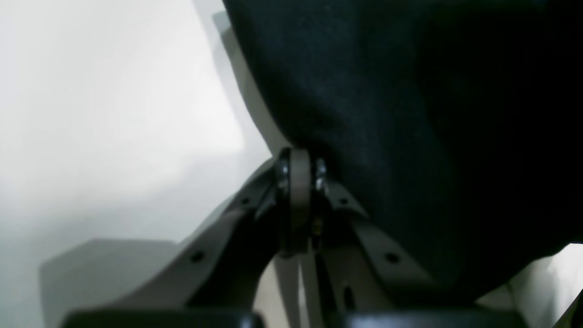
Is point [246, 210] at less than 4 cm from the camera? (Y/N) N
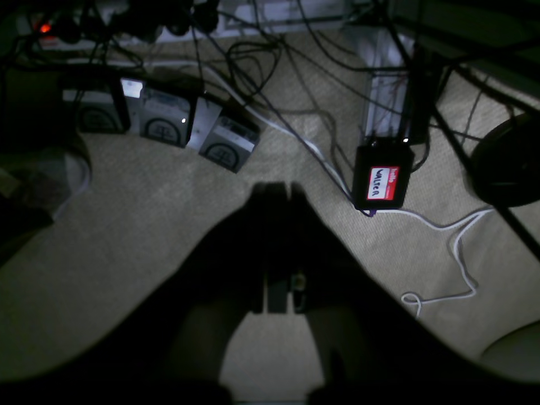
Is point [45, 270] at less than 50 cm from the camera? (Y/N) N
